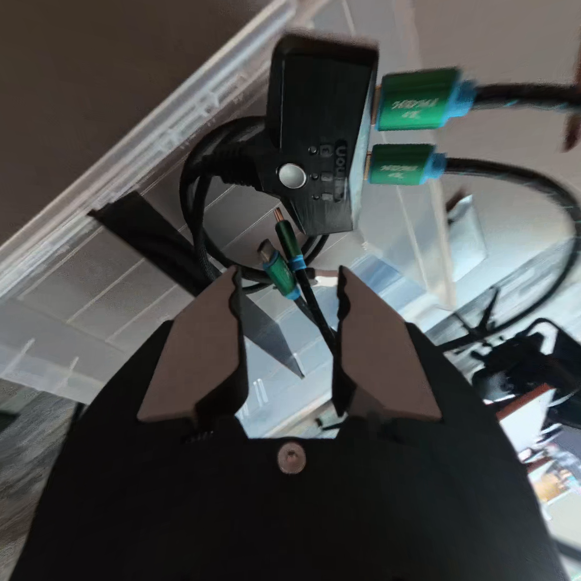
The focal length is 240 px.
Q1. What's the depth to the spot at pixel [341, 303]?
A1. 10.6 cm

Q2. Is the spot at pixel [320, 13] less than 3.8 cm away from where the picture was taken? (Y/N)
A2. N

Q3. What depth does the camera see the spot at pixel [533, 414] at?
A3. 117.1 cm

